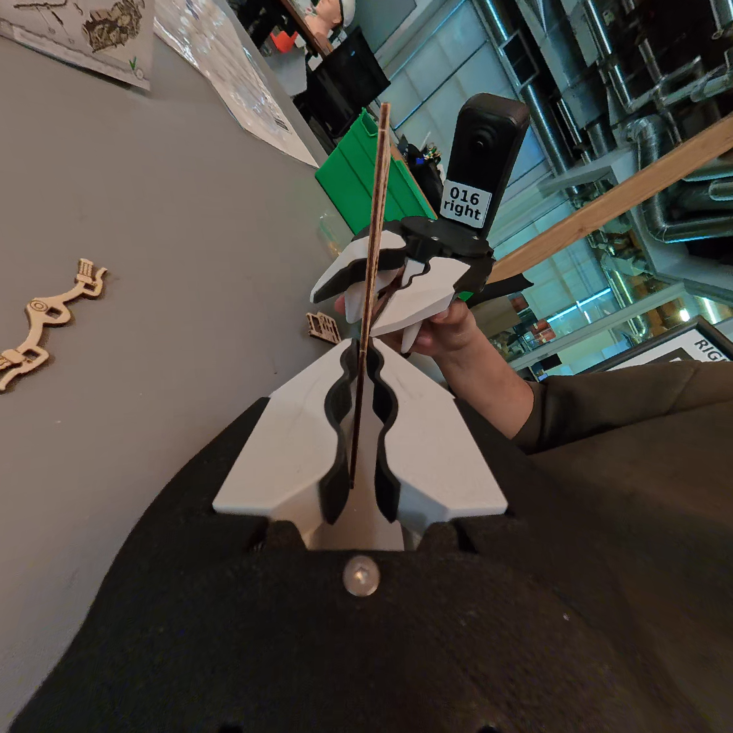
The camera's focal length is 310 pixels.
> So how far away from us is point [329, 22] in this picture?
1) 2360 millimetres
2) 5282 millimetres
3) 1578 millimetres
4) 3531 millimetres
1
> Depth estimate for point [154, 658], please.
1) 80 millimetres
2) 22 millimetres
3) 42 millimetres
3
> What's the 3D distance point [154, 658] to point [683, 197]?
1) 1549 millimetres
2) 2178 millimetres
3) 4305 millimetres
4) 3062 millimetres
3
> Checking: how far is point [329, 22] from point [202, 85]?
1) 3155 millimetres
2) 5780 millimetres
1
